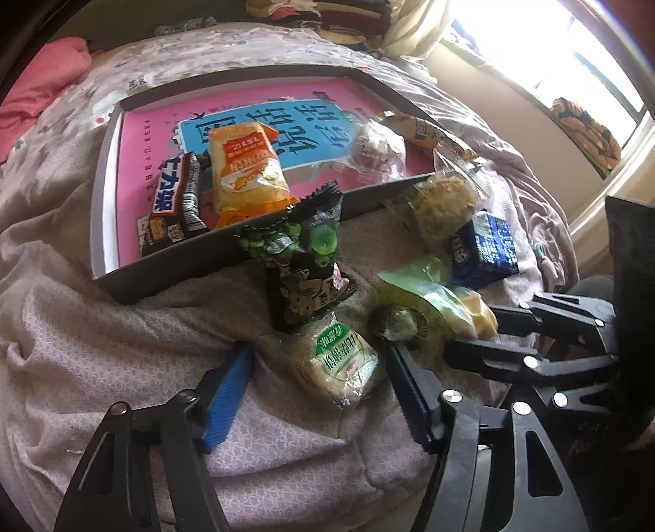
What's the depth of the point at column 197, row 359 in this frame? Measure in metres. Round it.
Its depth is about 0.10 metres.
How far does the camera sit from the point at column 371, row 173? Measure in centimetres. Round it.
It's 15 centimetres away.
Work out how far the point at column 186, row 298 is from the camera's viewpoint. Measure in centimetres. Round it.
The camera is 11 centimetres from the point at column 186, row 298.
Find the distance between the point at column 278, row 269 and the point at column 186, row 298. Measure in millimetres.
My estimate is 48 millimetres.
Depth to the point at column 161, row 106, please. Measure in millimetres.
The camera is 177 millimetres from the point at column 161, row 106.
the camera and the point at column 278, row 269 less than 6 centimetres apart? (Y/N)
N
